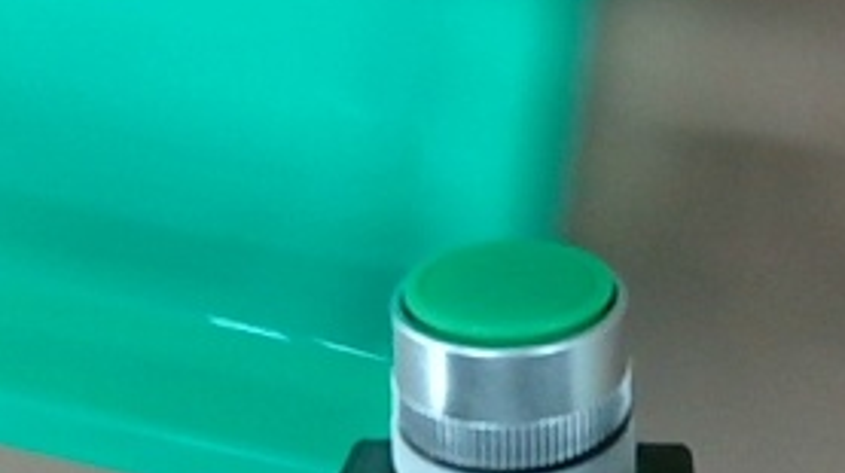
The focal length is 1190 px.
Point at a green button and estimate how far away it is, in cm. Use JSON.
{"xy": [510, 294], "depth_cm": 13.5}
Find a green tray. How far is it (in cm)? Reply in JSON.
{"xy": [56, 129], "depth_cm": 28.0}
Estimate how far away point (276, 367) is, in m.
0.292
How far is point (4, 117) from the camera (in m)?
0.281
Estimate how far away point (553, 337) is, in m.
0.127
